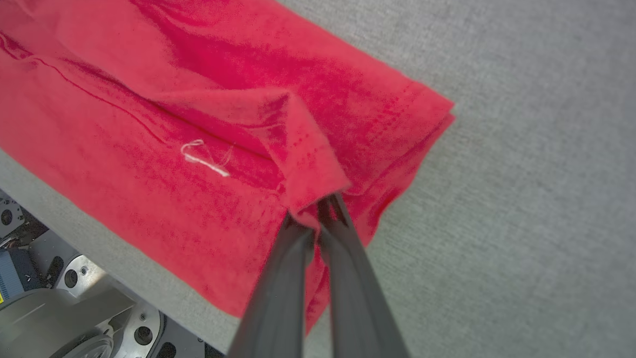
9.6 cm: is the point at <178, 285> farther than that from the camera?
yes

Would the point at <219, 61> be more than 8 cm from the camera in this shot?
yes

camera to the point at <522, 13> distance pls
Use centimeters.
Close to 11.7 cm.

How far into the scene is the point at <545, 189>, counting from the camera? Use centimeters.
Its depth is about 11.9 cm.

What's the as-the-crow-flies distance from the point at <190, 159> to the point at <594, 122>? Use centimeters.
Estimated: 19.4 cm.

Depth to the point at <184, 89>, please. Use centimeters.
The point at <184, 89> sits about 13.0 cm away.

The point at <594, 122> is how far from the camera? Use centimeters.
11.6 cm.

